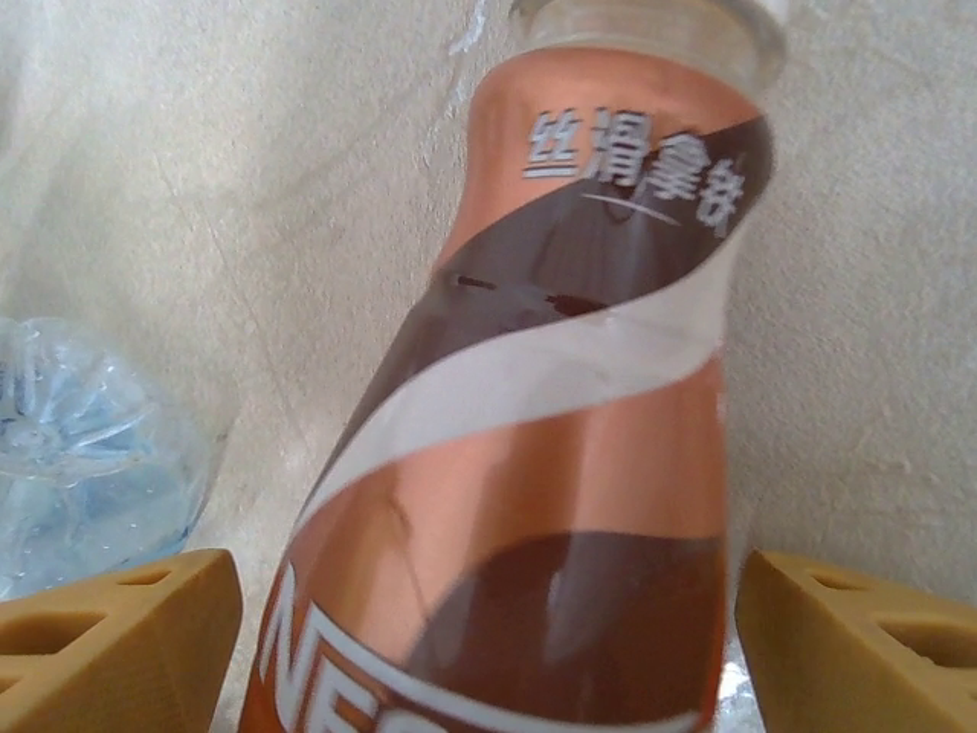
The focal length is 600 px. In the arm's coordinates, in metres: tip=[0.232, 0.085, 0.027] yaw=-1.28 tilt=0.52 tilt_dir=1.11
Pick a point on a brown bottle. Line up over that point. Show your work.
Brown bottle: pixel (504, 565)
Going straight down, the gripper lands at: (489, 579)
Offset right in the picture ≈ 0.015 m
Offset up in the picture ≈ 0.019 m
Picture right, in the arm's axes = (cos(yaw), sin(yaw)) = (cos(-1.28), sin(-1.28)) = (0.287, -0.958)
Picture up, in the arm's axes = (-sin(yaw), cos(yaw)) = (0.958, 0.287)
Move = offset right × picture right + offset up × picture up = 0.015 × (0.287, -0.958) + 0.019 × (0.958, 0.287) = (0.023, -0.009) m
Goal = tip + move = (0.232, 0.085) + (0.023, -0.009) = (0.255, 0.076) m
Length of the move = √(0.023² + (-0.009)²) = 0.025 m
Lined up to begin with (within 0.02 m)? 0.025 ≥ 0.02, so no
